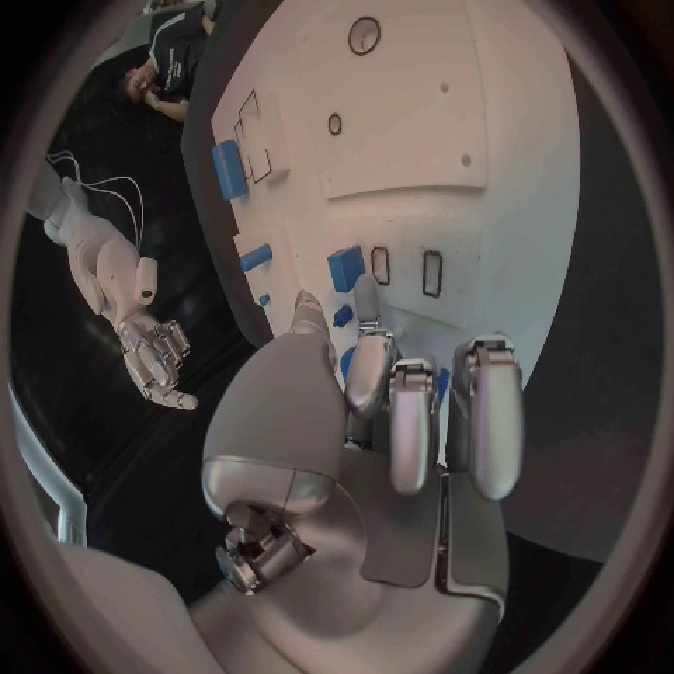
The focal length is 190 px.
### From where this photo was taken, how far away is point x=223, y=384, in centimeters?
Maybe 94.3 centimeters.

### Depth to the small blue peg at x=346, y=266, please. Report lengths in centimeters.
Somewhere near 13.0 centimeters.

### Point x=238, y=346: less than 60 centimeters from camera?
No

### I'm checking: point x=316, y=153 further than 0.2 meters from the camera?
No

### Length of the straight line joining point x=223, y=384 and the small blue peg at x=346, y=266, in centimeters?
Close to 107.4 centimeters.

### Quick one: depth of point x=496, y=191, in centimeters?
Looks like 6.8 centimeters.

